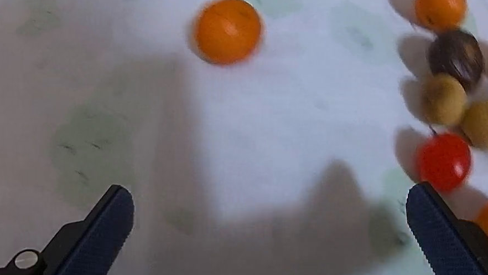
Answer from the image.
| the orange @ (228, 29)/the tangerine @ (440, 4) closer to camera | the orange |
